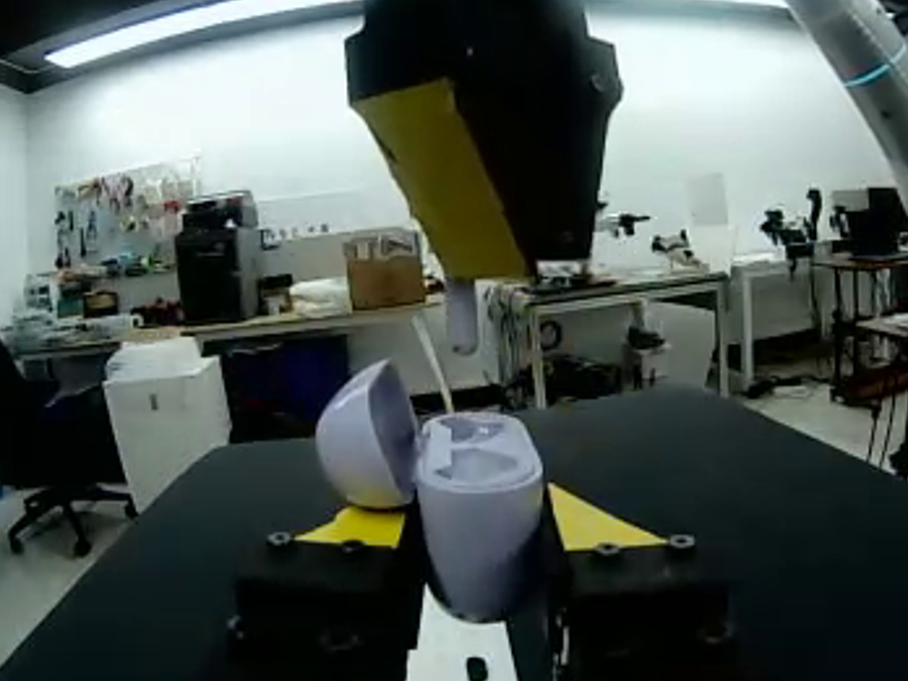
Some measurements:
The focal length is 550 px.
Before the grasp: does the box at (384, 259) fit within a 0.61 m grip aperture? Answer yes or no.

yes

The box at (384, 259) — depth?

96.3 in

